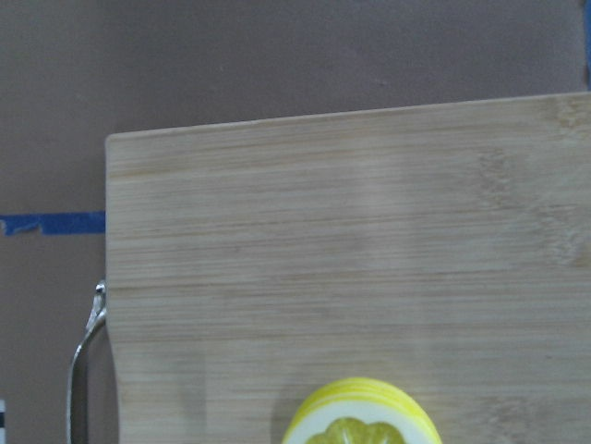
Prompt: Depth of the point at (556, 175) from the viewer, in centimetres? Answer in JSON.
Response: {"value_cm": 16.5}

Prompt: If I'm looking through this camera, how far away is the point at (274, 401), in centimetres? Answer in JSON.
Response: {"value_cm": 17.3}

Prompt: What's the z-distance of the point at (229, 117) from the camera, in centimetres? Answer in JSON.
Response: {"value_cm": 19.1}

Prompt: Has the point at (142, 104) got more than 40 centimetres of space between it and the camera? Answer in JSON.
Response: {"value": false}

